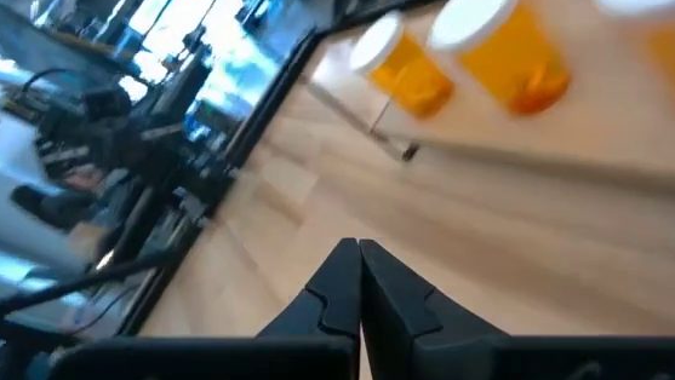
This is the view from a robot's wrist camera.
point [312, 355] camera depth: 1.3 inches
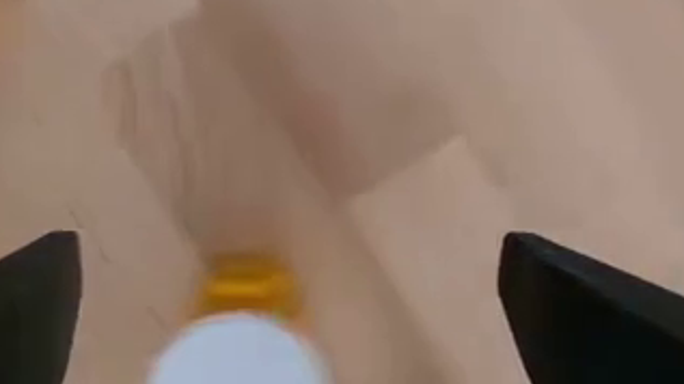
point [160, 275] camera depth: 9.1 inches
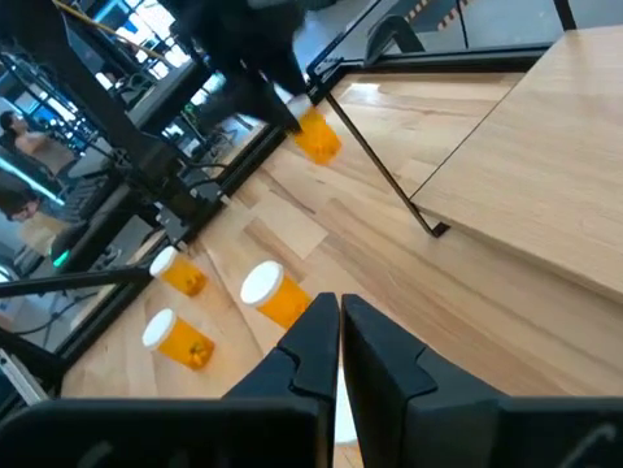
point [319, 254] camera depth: 18.0 inches
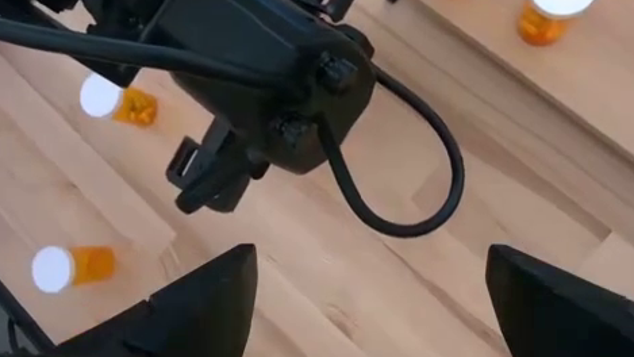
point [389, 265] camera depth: 16.2 inches
